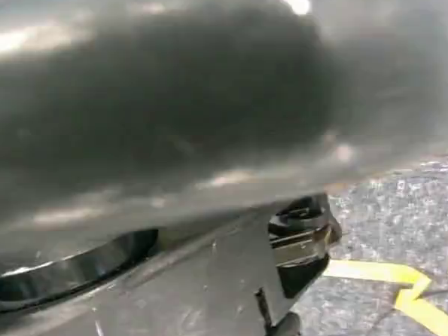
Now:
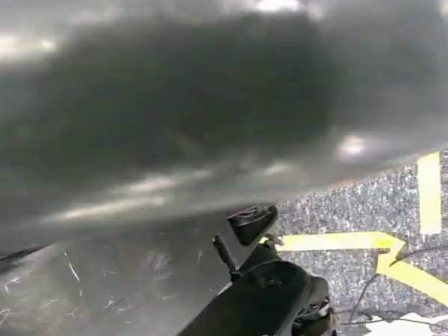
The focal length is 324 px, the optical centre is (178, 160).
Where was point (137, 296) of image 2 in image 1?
out of view
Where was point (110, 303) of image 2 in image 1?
out of view
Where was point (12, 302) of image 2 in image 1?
out of view
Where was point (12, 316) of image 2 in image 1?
out of view
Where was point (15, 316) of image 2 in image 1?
out of view
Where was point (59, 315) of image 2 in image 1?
out of view
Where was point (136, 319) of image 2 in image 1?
out of view
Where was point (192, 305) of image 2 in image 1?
out of view
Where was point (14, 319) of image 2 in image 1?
out of view
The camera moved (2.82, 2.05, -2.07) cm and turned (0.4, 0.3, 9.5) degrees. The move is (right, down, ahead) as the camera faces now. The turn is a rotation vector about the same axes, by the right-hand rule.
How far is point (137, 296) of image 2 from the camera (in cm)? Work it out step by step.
Same point in image 1: out of view, so can't triangulate
Depth by eye ~ 16.5 cm
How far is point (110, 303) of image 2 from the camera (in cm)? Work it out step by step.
Same point in image 1: out of view, so can't triangulate
Depth by eye ~ 15.4 cm
